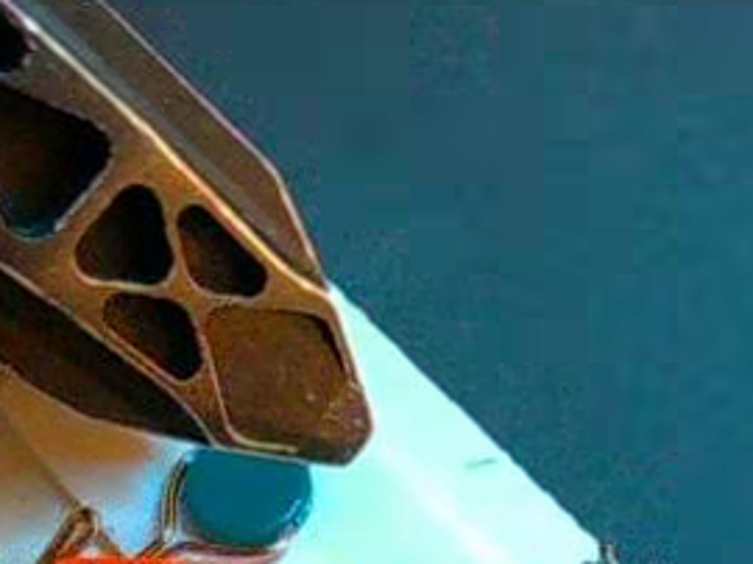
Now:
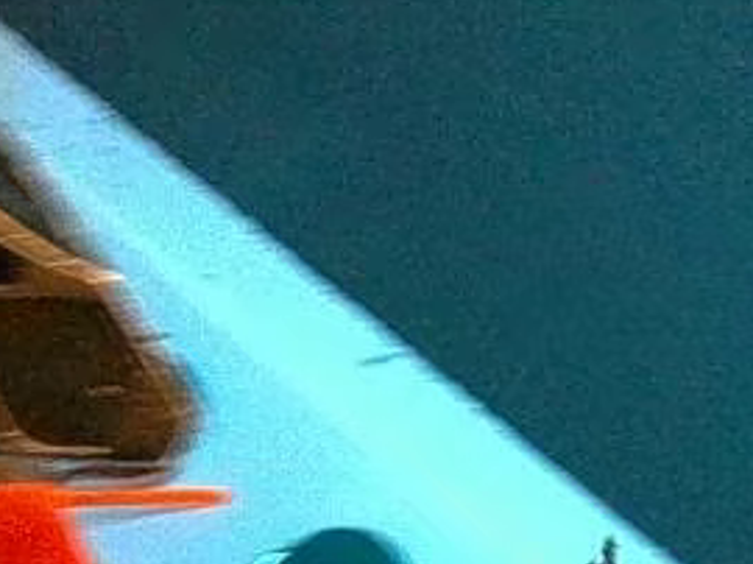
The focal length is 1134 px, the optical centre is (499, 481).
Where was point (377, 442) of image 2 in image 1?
[475, 543]
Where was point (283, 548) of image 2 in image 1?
out of view
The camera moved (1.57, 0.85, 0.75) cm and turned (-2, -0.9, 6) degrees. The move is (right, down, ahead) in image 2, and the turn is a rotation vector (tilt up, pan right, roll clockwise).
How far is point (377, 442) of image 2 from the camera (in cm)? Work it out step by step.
In image 1: (475, 543)
Lens distortion: small
Without the rotation = (475, 543) rotated by (2, 0.9, -6) degrees = (497, 505)
Parallax in x = 497 - 377 = 120 px
Pixels from centre = 497 - 499 = -2 px
Depth = (focal length × move right - pixels from centre × move ahead) / parallax = (1134 × 1.57 - (-2) × 0.75) / 120 = (1780.38 - (-1.5)) / 120 = 1781.88 / 120 = 14.8 cm
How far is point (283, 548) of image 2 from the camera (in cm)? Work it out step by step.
In image 1: out of view, so can't triangulate
Depth ≈ 13.8 cm
